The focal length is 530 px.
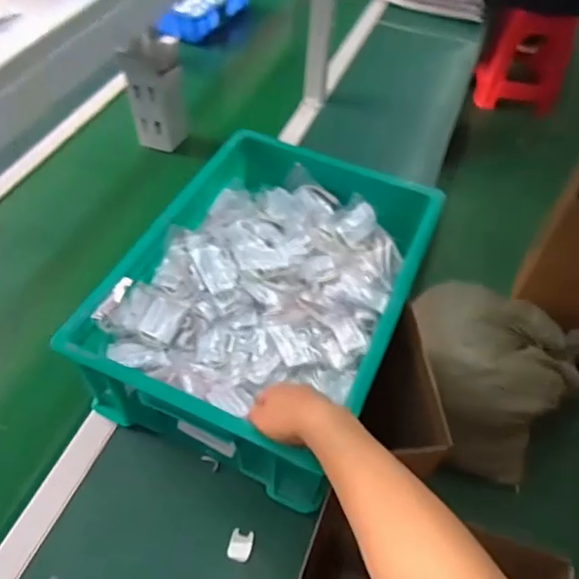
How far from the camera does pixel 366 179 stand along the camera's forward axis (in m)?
0.859

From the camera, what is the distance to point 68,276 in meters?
1.044

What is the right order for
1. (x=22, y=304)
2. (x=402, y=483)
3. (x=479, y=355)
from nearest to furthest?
(x=402, y=483), (x=22, y=304), (x=479, y=355)

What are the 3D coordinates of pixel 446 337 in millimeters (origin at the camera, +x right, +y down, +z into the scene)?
(403, 124, 1372)

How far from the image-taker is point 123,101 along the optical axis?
3.827ft

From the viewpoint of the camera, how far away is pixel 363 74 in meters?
1.499

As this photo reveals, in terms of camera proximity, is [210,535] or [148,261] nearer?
[210,535]

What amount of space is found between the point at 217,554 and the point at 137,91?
0.848 meters

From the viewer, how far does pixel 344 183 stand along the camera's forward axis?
2.875ft

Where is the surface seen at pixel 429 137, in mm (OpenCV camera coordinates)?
(416, -454, 1589)

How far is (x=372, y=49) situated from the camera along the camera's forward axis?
4.870 ft

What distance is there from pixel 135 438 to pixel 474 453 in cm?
94.8

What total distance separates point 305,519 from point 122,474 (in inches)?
9.59

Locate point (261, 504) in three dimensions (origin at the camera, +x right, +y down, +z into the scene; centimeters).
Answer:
(-3.5, 27.2, 67.5)

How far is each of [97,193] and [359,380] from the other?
2.468 feet

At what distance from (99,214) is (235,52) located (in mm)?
765

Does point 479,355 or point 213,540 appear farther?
point 479,355

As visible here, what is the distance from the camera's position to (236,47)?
1580 mm

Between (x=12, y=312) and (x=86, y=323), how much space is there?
399 millimetres

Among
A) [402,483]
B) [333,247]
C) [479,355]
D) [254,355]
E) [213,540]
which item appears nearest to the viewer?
[402,483]

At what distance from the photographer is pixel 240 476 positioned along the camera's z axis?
2.295ft

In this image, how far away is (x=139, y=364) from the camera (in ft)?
2.135

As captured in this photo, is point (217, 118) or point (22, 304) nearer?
point (22, 304)
